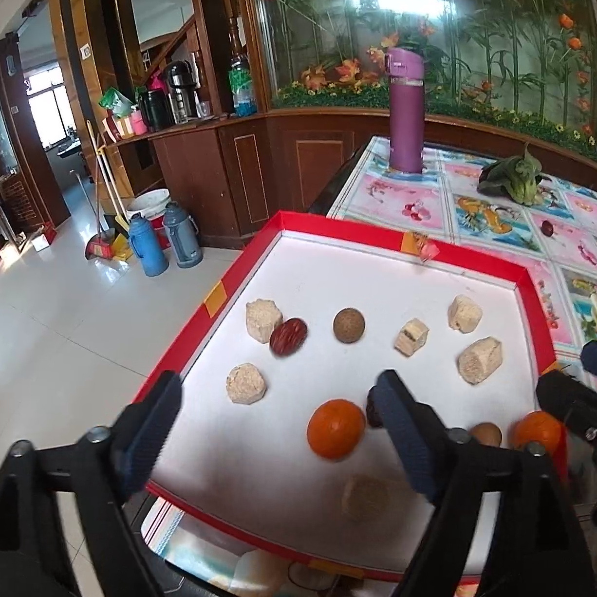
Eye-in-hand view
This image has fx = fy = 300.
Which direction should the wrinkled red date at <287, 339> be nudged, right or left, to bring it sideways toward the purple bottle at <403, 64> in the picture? right
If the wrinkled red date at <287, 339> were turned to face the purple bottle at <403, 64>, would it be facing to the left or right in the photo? right
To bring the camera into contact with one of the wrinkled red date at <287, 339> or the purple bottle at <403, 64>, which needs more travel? the purple bottle
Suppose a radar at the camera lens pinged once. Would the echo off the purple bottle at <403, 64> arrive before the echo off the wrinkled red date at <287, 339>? no
